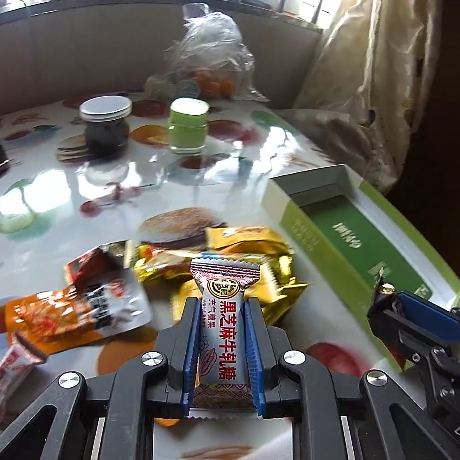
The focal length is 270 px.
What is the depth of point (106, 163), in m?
0.316
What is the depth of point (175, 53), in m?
0.418
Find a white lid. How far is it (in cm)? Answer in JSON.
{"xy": [106, 108], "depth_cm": 30.1}
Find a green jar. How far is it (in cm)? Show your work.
Pixel: (188, 132)
Edge pixels: (168, 125), (207, 127)
Size in the image = sqrt((207 - 168)**2 + (127 - 125)**2) = 39 px
Actual size ~ 5.1 cm
Depth = focal length * actual size / size in the image = 270 * 5.1 / 39 = 35.3 cm
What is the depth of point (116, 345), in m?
0.180
